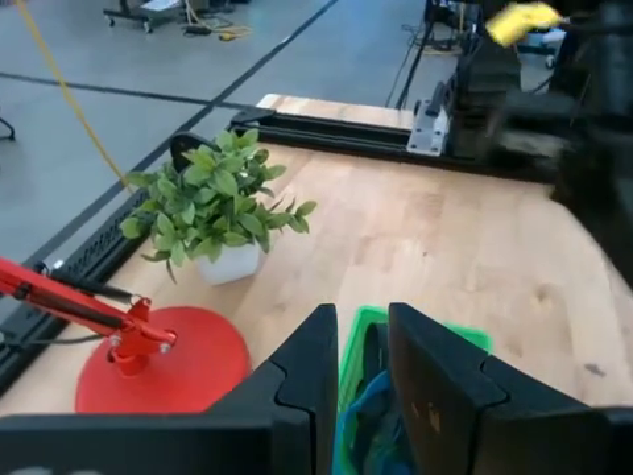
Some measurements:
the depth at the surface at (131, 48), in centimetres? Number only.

368.8

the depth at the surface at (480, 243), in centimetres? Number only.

51.4

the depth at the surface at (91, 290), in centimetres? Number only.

32.0

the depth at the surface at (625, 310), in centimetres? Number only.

43.2

